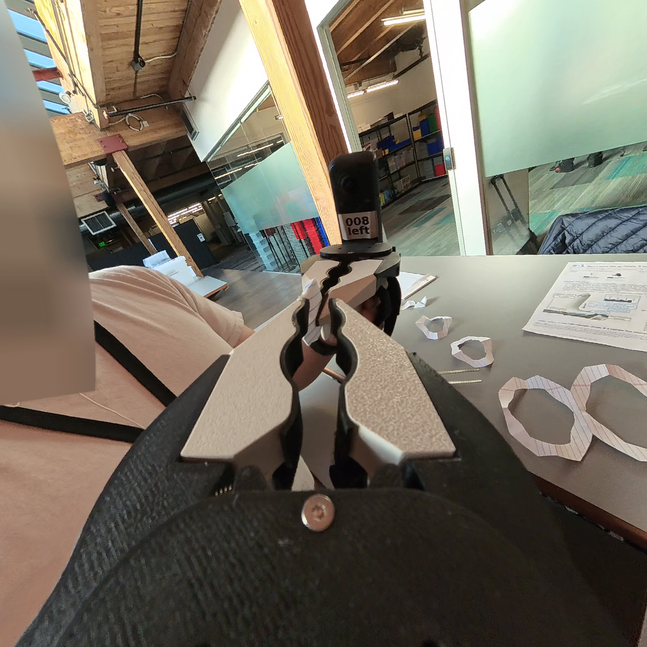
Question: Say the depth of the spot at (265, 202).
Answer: Close to 4497 millimetres.

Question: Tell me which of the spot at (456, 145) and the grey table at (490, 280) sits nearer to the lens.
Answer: The grey table at (490, 280) is closer to the camera.

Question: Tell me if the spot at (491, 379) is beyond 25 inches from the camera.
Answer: no

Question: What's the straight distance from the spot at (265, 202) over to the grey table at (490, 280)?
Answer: roughly 4477 millimetres

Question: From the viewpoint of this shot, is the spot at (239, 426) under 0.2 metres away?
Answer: yes

